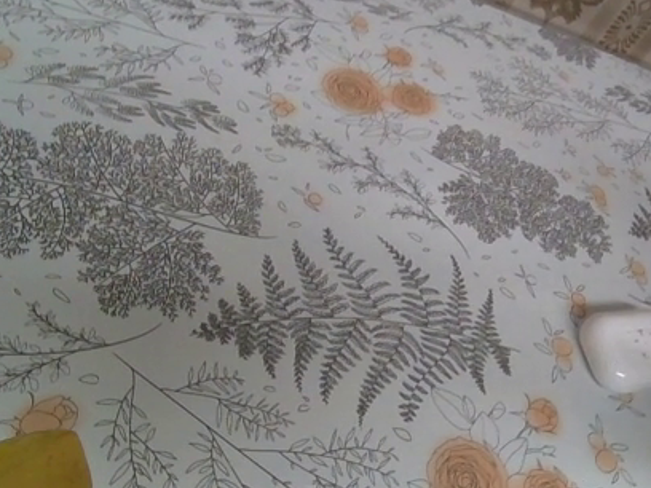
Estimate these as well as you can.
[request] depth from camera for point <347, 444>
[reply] It's roughly 27.1 centimeters from the lens.
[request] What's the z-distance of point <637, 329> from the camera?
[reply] About 32.6 centimeters from the camera.
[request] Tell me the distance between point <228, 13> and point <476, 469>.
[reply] Roughly 30.5 centimeters in a straight line.
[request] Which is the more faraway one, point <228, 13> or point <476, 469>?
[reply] The more distant is point <228, 13>.
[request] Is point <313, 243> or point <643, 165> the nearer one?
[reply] Point <313, 243> is the nearer one.
